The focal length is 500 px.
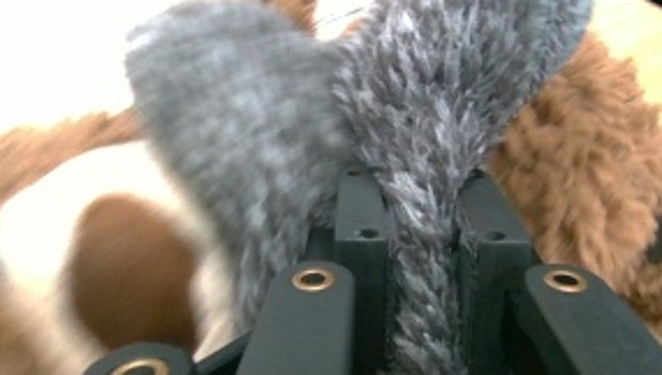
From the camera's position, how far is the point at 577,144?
0.514 ft

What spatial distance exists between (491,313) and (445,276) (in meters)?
0.011

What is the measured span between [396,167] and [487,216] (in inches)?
0.77

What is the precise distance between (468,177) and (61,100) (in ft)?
0.848

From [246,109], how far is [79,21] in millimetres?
286

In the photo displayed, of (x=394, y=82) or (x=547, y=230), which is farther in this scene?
(x=547, y=230)

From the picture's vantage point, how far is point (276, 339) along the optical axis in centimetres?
6.3

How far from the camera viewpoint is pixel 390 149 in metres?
0.097

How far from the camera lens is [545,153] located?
0.516 ft

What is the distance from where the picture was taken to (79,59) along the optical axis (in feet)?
1.024

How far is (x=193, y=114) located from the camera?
0.103m

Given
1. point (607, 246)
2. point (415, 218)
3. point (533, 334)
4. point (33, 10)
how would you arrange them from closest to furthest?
point (533, 334) → point (415, 218) → point (607, 246) → point (33, 10)

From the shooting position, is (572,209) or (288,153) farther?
(572,209)

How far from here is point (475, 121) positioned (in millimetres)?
101

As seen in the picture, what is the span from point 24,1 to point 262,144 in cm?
32.6

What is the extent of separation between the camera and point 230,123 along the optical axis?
103mm

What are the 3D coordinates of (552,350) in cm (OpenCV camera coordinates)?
(2.8, 2.1, 6.1)

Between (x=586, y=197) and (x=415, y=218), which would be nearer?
(x=415, y=218)

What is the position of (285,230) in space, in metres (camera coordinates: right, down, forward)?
(-0.009, 0.009, 0.103)

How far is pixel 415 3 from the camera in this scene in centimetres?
9.9

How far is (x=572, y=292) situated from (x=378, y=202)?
0.037 metres

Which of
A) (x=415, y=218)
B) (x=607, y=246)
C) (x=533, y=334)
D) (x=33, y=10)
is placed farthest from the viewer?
(x=33, y=10)

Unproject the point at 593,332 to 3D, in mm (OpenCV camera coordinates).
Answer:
(33, 18, 60)
